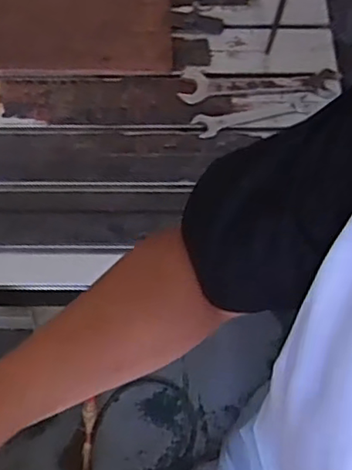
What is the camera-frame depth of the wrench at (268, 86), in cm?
95.5
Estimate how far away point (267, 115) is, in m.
0.939
